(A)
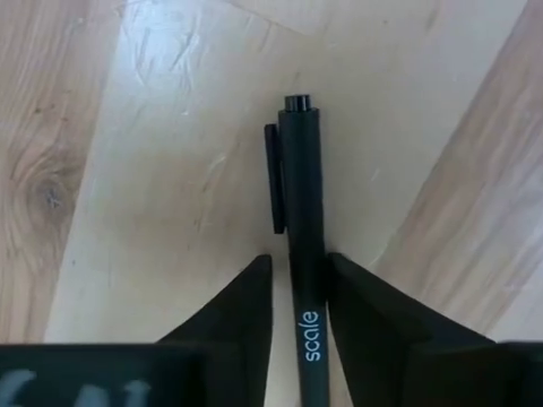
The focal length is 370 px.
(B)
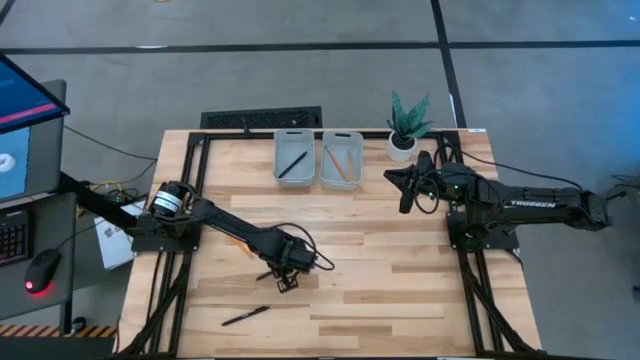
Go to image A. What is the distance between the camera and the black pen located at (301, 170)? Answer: around 94 millimetres
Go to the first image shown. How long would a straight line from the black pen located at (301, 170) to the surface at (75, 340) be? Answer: around 94 millimetres
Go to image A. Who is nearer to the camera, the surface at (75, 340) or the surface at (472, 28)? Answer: the surface at (472, 28)
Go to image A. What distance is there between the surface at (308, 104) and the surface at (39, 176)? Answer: around 76 millimetres
